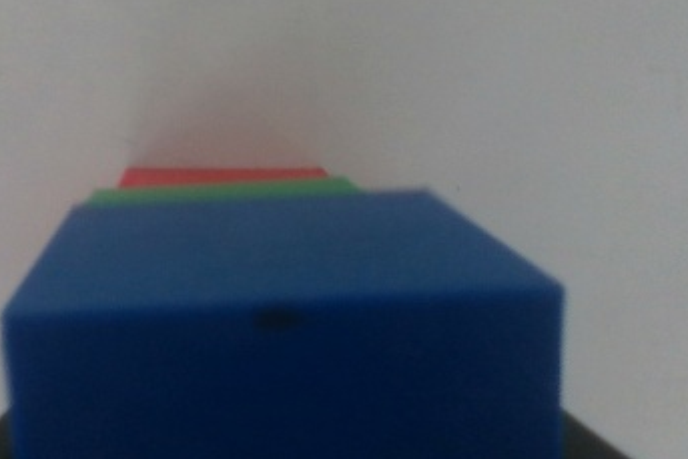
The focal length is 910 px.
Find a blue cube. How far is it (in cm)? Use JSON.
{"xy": [283, 379], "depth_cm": 8.5}
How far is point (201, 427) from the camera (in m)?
0.086
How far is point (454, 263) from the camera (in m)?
0.110
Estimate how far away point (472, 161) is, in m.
0.229
